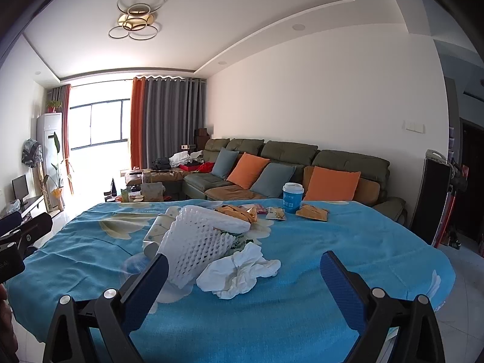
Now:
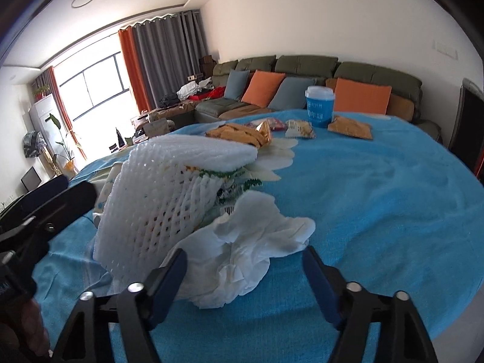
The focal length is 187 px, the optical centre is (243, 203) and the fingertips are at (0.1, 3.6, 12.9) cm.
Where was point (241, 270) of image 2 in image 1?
[244, 277]
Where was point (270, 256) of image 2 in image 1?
[257, 276]
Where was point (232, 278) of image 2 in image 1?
[239, 282]
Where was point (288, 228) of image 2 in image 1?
[267, 264]
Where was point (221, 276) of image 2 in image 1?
[233, 281]
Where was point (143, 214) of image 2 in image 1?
[189, 248]
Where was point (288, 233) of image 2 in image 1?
[267, 265]
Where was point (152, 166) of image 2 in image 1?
[196, 225]
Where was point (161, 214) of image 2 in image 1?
[201, 249]
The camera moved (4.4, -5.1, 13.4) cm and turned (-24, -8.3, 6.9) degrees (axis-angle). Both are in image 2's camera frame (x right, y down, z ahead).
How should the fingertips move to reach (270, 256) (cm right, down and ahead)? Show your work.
In image 1: (257, 276)
Lens distortion: too large to triangulate
Depth ≈ 13.2 cm
Right of the camera ≈ 2.0 cm
Down from the camera ≈ 3.9 cm
From the fingertips = (right, down, depth) - fingertips = (2.0, 3.9, 13.2) - (0.1, 3.6, 12.9) = (1.9, 0.3, 0.3) cm
Between the fingers? yes
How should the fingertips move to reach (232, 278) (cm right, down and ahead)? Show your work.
In image 1: (239, 282)
Lens distortion: small
Without the rotation = (239, 282) rotated by (24, 8.3, -6.9) degrees = (270, 198)
Shift in y = 198 - 278 = -80 px
Pixels from centre = 198 - 203 = -5 px
Depth = (focal length * move down - pixels from centre * move ahead) / shift = (187 * (-5.1) - (-5) * 13.4) / (-80) = (-953.7 - (-67)) / (-80) = -886.7 / (-80) = 11.1 cm
Right of the camera ≈ -0.7 cm
Down from the camera ≈ 4.7 cm
From the fingertips = (right, down, depth) - fingertips = (-0.7, 4.7, 11.1) - (0.1, 3.6, 12.9) = (-0.8, 1.1, -1.8) cm
Between the fingers? yes
